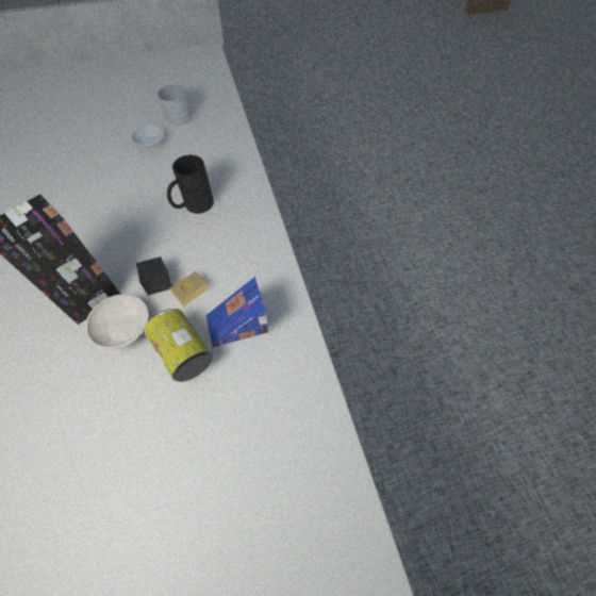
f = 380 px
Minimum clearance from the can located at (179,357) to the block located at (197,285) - 3.4 cm
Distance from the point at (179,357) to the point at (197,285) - 17.4 cm
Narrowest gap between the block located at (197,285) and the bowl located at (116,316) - 5.4 cm
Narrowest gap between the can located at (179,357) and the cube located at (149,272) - 8.1 cm
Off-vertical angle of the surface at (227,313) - 50 deg
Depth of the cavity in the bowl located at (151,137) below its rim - 1.9 cm
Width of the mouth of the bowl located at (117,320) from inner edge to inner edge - 10.4 cm
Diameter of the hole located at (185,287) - 1.9 cm
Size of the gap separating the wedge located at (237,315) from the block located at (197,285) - 4.4 cm
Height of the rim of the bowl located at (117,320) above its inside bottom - 2.8 cm
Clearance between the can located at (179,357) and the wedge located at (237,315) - 2.2 cm
